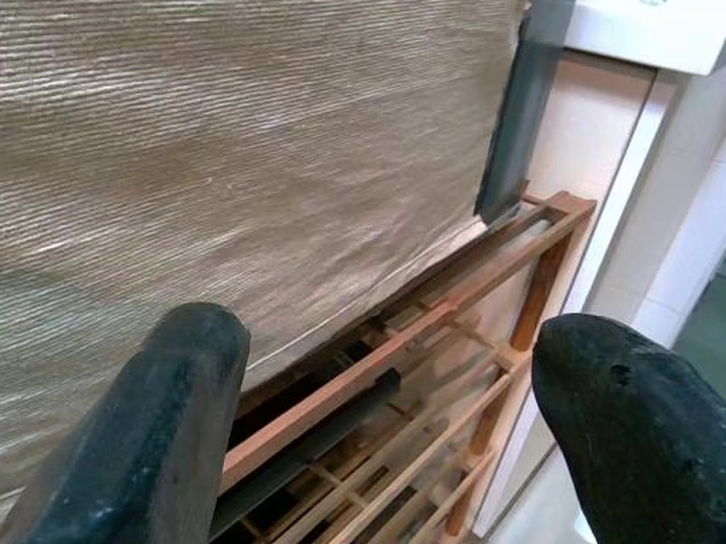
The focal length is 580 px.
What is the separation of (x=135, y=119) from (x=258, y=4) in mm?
54

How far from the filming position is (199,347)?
0.079 metres

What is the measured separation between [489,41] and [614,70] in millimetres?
268

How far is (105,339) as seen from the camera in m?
0.186

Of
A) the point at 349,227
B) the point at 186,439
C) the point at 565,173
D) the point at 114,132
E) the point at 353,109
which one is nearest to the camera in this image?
the point at 186,439

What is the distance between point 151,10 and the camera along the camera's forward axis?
15.4 cm

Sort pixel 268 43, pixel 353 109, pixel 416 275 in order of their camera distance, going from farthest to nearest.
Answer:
pixel 416 275 → pixel 353 109 → pixel 268 43

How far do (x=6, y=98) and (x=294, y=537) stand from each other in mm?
377

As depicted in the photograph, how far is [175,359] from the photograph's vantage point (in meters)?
0.073

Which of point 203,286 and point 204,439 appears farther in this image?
point 203,286

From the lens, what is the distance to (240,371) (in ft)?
0.325

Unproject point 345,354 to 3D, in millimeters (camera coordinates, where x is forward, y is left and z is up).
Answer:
(331, 11, -48)

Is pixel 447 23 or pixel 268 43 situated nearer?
pixel 268 43

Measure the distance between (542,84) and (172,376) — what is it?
0.394m

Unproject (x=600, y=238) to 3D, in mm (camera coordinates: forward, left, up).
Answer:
(577, -238, 34)

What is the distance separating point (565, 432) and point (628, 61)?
0.501 meters

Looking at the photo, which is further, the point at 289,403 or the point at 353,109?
the point at 289,403

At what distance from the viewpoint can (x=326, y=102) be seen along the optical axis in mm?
222

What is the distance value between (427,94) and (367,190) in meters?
0.055

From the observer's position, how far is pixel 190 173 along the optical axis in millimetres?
186

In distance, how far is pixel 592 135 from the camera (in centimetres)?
54.5

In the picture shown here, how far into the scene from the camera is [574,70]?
0.531 m

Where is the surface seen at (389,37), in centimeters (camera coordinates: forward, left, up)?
(23.6, -1.1, 9.7)
